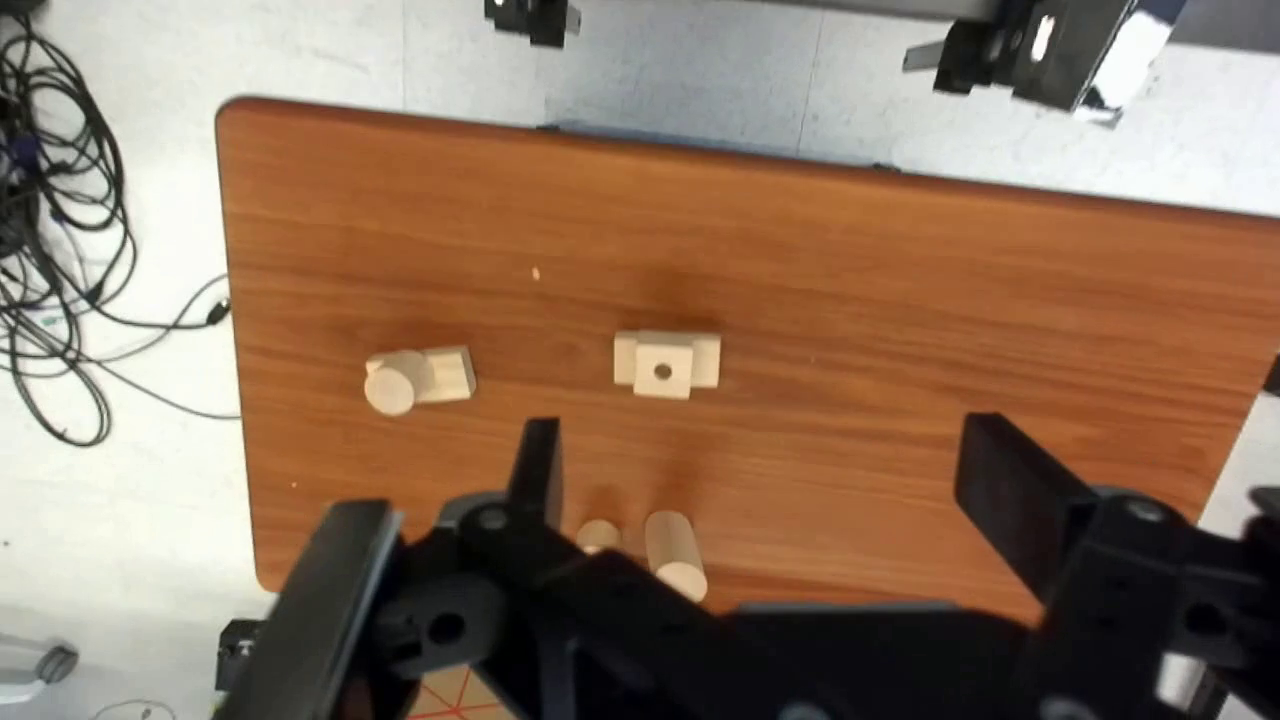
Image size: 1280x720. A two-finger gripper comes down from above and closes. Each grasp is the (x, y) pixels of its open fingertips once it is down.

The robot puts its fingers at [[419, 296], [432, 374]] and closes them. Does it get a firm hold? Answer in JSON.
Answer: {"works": false, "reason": "finger_hits_object"}

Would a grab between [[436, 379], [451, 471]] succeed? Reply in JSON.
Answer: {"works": false, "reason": "finger_hits_object"}

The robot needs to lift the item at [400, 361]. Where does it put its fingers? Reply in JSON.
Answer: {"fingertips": [[414, 332], [427, 410]]}

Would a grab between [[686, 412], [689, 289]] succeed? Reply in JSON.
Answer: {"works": true}

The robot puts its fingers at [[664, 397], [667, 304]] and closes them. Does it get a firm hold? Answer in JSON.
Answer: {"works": true}

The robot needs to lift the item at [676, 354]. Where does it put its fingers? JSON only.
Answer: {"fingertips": [[655, 298], [667, 400]]}

